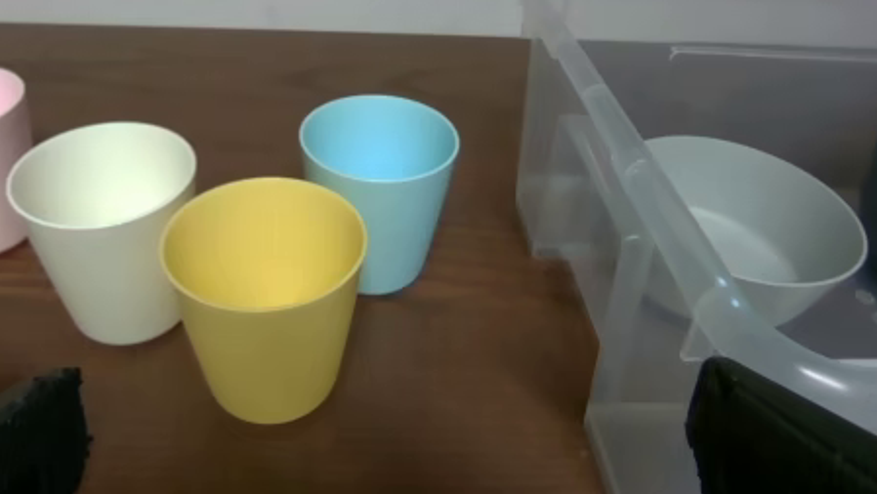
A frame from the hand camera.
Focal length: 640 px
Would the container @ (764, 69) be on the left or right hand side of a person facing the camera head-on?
left
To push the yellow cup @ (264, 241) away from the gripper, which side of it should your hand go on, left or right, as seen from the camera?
right
